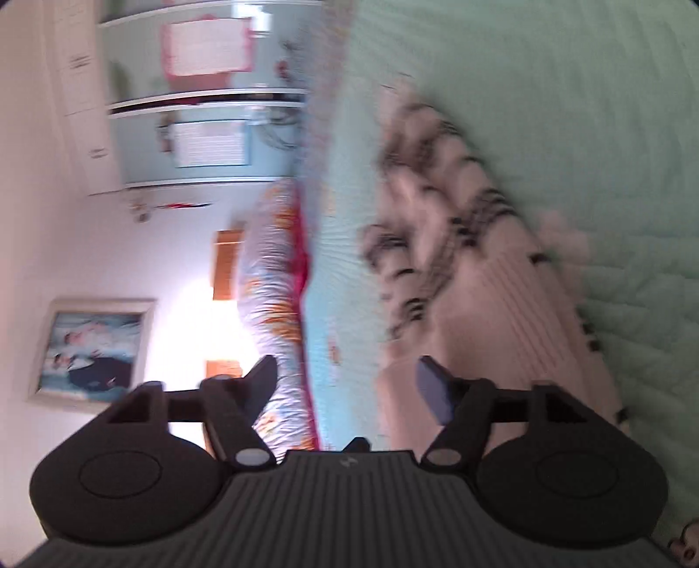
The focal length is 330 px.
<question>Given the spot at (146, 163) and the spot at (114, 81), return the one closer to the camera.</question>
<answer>The spot at (114, 81)</answer>
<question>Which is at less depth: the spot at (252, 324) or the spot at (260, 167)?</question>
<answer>The spot at (252, 324)</answer>
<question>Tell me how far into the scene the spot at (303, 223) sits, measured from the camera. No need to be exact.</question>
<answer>1.5 m</answer>
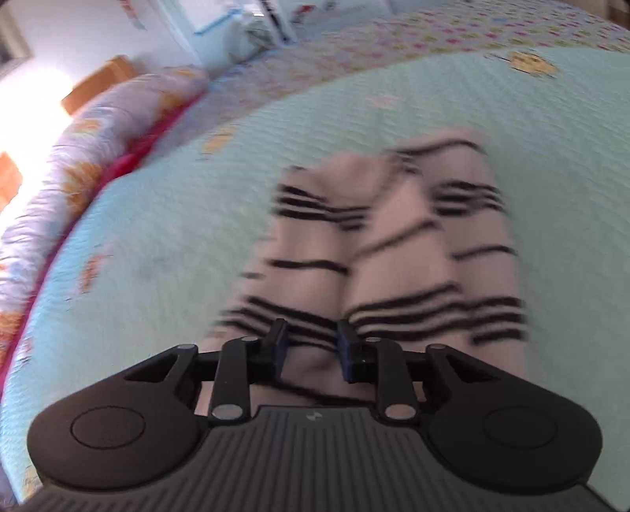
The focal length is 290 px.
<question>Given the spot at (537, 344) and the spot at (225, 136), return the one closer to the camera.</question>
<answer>The spot at (537, 344)</answer>
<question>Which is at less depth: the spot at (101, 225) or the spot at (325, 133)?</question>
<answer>The spot at (325, 133)</answer>
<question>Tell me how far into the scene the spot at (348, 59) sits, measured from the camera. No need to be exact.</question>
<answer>0.6 m</answer>
